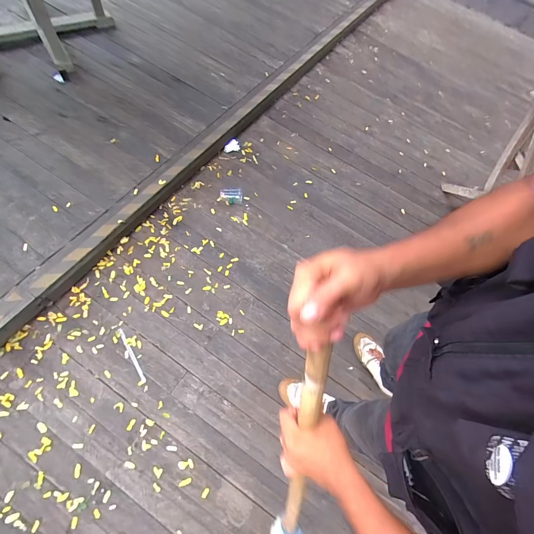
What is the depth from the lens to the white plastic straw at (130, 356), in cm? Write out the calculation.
Edge pixels: (119, 328), (144, 384)
True span across the line of sight ≈ 23.6 cm
Span in pixels = √((144 - 119)² + (384 - 328)²) = 61 px
Focal length ≈ 300 px
Distance from the camera = focal length · true span / span in pixels = 300 · 23.6 / 61 = 116.1 cm
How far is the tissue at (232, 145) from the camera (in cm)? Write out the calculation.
Edge pixels: (223, 149), (240, 149)
True span across the line of sight ≈ 9.4 cm
Span in pixels = 240 - 223 = 17 px
Distance from the camera = focal length · true span / span in pixels = 300 · 9.4 / 17 = 165.9 cm
